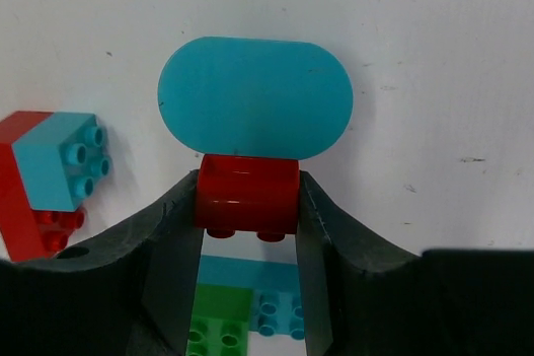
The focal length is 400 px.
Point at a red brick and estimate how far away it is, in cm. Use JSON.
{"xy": [244, 198], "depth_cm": 12.0}
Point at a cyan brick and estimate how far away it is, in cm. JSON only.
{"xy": [275, 309], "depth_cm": 19.7}
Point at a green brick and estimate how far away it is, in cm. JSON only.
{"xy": [218, 336], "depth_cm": 18.6}
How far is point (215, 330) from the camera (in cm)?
18.5
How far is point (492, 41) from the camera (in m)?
0.15
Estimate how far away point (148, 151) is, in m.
0.19
